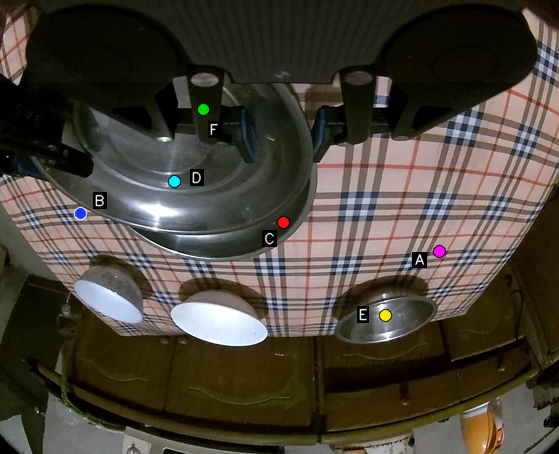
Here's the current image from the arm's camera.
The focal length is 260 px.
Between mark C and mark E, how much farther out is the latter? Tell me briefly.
15.3 cm more distance.
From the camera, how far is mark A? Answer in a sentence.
I'd estimate 32.2 cm.
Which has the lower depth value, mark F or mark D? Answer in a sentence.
I'd say mark F.
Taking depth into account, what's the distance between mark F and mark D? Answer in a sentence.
That's roughly 14.8 cm.
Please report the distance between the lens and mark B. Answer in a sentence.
Mark B sits about 29.2 cm away.
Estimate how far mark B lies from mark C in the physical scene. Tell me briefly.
Roughly 29.0 cm.
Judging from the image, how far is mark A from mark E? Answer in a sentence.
It comes to 16.2 cm.
